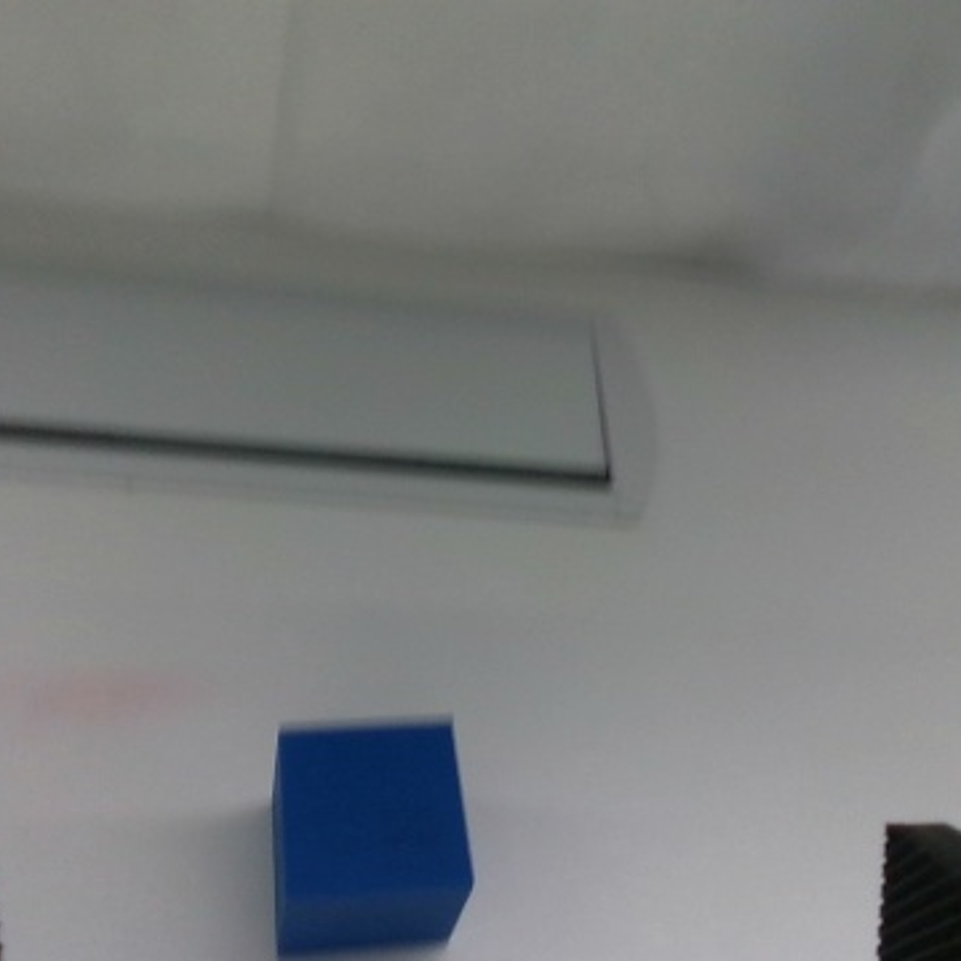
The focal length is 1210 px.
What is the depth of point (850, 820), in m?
0.41
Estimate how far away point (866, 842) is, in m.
0.40
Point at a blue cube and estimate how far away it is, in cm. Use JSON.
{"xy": [375, 855], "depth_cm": 32.3}
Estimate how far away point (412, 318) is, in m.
0.54
